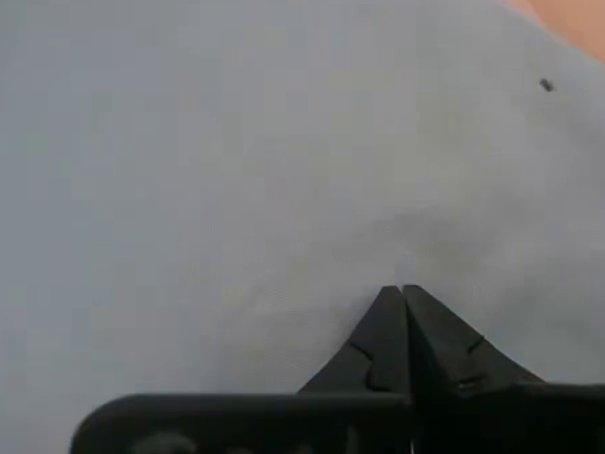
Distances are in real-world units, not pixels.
How far would I have to move to get from pixel (469, 330) to pixel (515, 42) in a straight line? Reply in plain English.
The Euclidean distance from pixel (469, 330) to pixel (515, 42) measures 10.0 cm.
In this picture, how far from the camera is pixel (265, 353)? Reply in plain English.
The z-distance from the camera to pixel (265, 353) is 11.2 cm.
How much distance lies between pixel (128, 322) and pixel (431, 70), point to point? Reply in plain English.
The estimated distance from pixel (431, 70) to pixel (128, 322) is 11.1 cm.
Which of pixel (393, 37) and pixel (469, 330) is at the front, depth-wise? Reply in plain English.
Checking pixel (393, 37) against pixel (469, 330), the one with less depth is pixel (469, 330).
At what distance from the camera does pixel (515, 42) appear? Reply in plain English.
The camera depth at pixel (515, 42) is 12.9 cm.
Looking at this photo, what's the depth of pixel (196, 319)? Reply in plain English.
The range from the camera to pixel (196, 319) is 11.6 cm.
What distance separates pixel (128, 322) from the camera? Reply in plain English.
The estimated depth of pixel (128, 322) from the camera is 11.8 cm.
